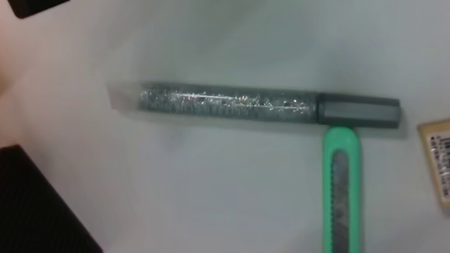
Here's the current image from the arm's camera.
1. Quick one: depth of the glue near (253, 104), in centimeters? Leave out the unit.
20.4
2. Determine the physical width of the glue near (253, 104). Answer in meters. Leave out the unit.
0.014
